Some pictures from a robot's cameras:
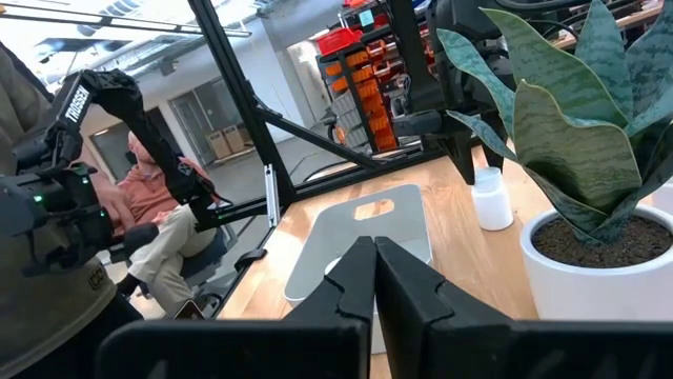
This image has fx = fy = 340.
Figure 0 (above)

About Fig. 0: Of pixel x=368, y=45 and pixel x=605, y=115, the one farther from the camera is pixel x=368, y=45.
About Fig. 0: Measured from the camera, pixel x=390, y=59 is 2.52 metres away.
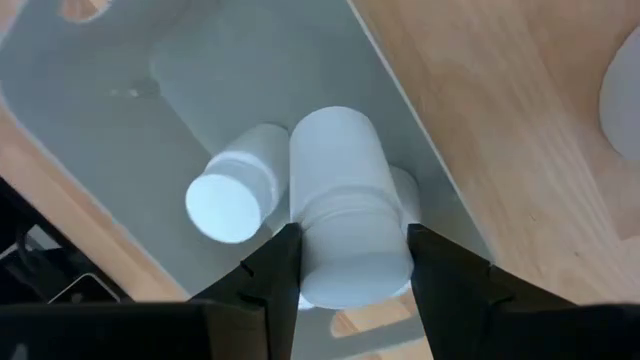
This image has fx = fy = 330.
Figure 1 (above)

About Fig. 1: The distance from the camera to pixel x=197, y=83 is 0.20 metres.
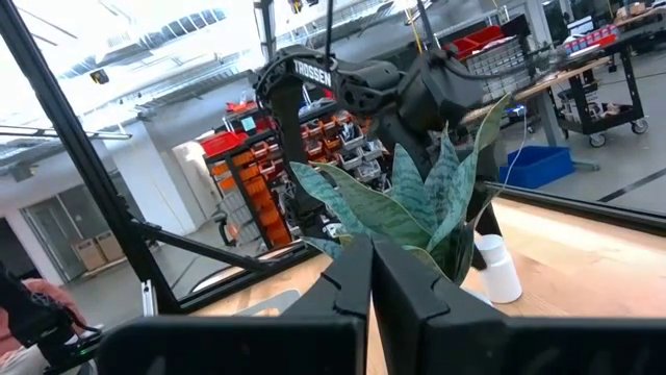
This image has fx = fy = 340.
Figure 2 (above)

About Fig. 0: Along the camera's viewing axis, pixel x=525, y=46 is 0.18 metres out.
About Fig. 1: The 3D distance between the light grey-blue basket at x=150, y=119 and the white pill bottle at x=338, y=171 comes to 0.14 metres.
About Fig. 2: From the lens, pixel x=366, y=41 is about 4.95 metres away.
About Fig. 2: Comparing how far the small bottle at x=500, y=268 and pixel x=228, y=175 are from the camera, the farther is pixel x=228, y=175.
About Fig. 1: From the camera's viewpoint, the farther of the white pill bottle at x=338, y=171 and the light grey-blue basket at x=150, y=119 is the light grey-blue basket.
